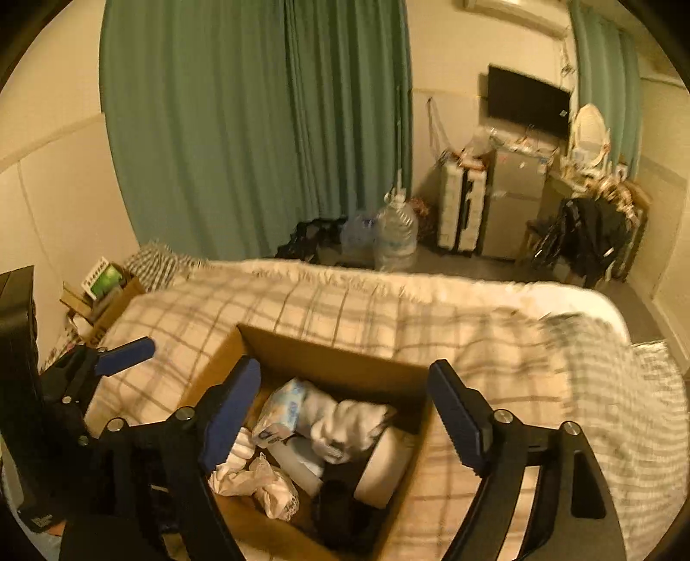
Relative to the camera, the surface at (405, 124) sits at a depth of 66.9 in.
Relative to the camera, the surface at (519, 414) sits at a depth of 8.1 in.
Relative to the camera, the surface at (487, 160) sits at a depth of 57.4 in.
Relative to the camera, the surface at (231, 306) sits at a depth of 15.5 in.
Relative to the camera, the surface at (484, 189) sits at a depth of 59.4 in.
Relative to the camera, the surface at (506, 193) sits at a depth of 56.6 in.
